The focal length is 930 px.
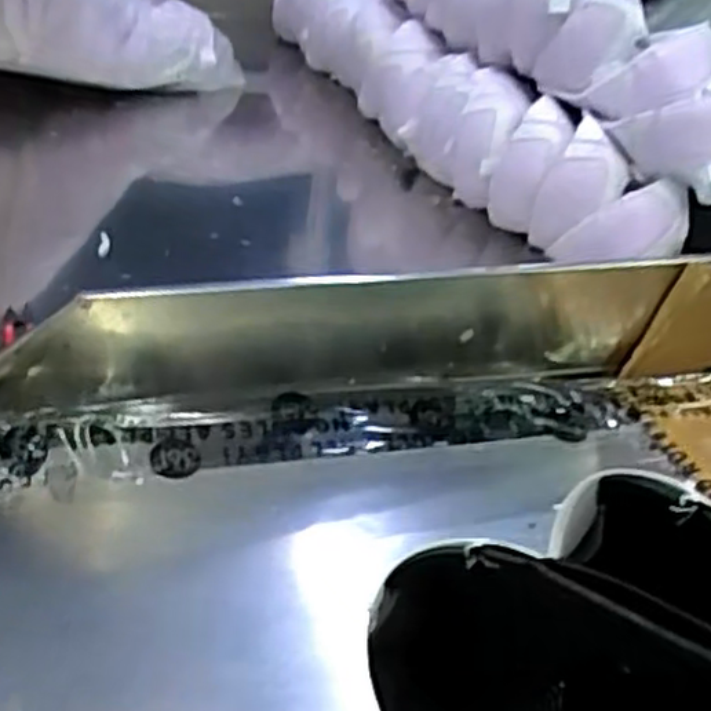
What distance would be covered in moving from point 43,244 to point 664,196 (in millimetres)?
700

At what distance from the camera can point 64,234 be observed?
1094 mm

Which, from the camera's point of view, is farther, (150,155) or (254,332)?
(150,155)

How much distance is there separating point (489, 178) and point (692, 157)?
18.9 centimetres

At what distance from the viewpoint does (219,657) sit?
1.609 feet

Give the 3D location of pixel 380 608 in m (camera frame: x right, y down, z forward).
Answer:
(0.012, 0.120, 0.448)

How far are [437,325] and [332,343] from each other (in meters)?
0.083

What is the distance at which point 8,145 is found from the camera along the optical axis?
1097 mm

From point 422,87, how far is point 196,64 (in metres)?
0.349

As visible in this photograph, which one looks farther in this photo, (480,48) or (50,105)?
(50,105)

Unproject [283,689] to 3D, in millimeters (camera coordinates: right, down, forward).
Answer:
(-37, 170, 478)

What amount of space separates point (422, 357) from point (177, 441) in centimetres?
20.0

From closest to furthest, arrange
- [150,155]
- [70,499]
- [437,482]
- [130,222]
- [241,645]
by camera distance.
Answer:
[241,645] < [70,499] < [437,482] < [130,222] < [150,155]

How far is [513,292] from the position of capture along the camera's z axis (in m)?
0.701

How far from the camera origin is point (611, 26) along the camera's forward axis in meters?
0.939

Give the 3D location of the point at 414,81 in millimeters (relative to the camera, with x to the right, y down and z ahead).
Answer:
(72, -340, 1156)

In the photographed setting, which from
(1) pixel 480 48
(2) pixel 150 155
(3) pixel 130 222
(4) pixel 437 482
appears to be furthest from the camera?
(2) pixel 150 155

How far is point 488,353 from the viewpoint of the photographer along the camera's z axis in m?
0.736

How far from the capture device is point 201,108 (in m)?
1.325

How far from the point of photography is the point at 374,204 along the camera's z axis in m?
1.230

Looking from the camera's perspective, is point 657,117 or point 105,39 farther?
point 105,39

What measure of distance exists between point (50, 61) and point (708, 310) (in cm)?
80.3

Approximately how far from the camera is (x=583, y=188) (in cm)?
88.7
